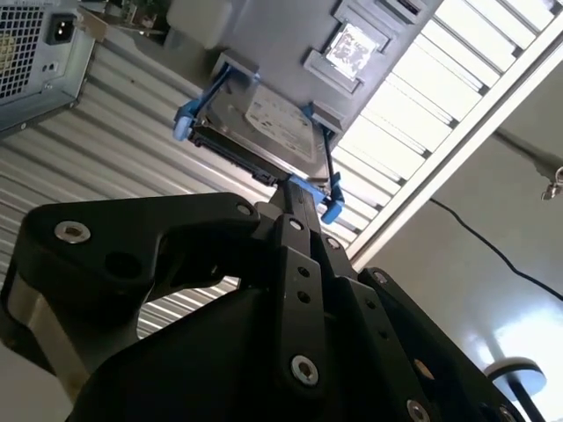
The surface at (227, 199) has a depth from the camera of 10.8 cm.
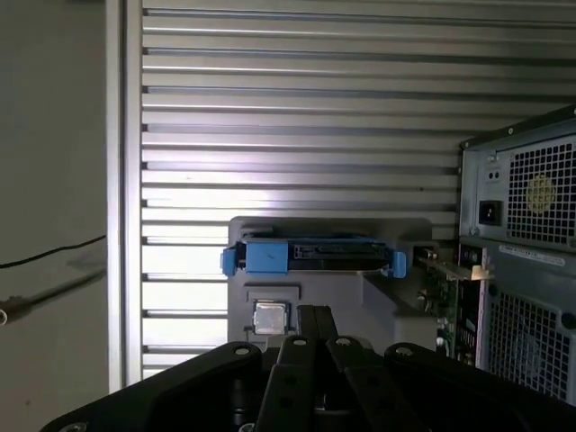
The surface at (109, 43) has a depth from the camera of 36.4 cm.
